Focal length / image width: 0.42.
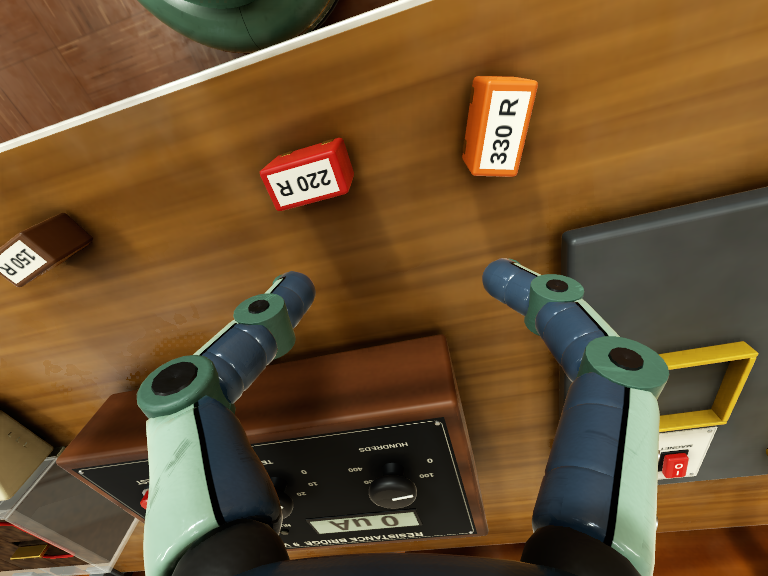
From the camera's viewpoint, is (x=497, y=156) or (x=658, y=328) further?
(x=658, y=328)

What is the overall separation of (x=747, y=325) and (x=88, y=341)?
0.481 metres

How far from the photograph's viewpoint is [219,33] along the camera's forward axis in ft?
2.095

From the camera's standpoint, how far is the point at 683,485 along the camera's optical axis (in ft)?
1.237

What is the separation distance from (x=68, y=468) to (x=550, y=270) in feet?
1.240

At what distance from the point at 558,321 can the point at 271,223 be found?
0.188 metres

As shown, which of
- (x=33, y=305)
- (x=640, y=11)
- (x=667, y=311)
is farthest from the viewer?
(x=33, y=305)

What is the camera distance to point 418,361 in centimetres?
23.6

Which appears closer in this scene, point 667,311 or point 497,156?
point 497,156

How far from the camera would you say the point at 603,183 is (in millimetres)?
196

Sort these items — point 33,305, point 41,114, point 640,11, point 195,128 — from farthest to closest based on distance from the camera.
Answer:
point 41,114 > point 33,305 > point 195,128 > point 640,11

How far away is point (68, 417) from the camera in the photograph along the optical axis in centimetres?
33.8

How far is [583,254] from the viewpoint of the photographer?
19.7 cm

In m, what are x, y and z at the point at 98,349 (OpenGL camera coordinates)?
(-0.237, -0.051, -0.283)

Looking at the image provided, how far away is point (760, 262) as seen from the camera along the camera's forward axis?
19.7cm

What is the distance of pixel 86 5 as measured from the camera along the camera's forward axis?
0.757 metres

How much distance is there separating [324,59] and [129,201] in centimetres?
14.7

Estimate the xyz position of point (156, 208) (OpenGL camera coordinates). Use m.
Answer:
(-0.141, 0.049, -0.212)

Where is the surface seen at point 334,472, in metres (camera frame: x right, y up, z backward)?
(-0.036, -0.133, -0.247)

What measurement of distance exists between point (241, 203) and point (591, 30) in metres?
0.201

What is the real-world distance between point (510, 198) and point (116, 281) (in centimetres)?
27.3

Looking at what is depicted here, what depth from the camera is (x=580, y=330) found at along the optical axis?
63 mm

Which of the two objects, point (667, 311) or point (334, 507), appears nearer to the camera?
point (667, 311)
